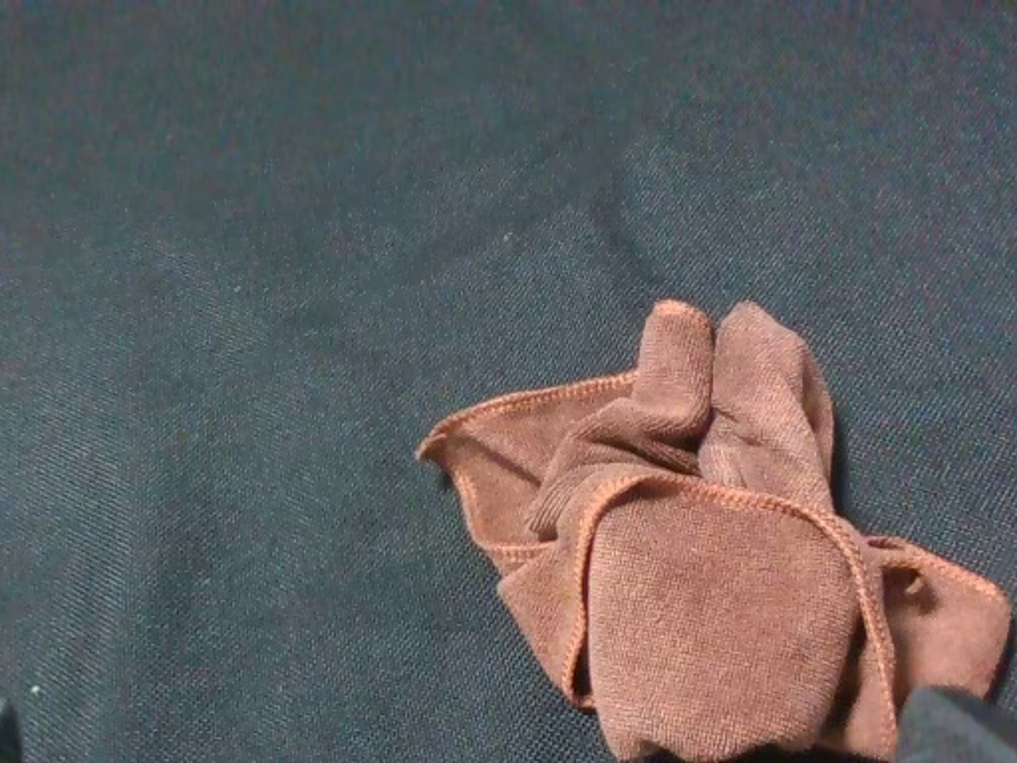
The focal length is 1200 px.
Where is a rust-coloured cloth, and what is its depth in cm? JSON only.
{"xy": [704, 539], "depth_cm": 34.5}
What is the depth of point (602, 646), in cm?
34.0
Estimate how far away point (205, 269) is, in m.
0.500
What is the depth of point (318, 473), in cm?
43.6
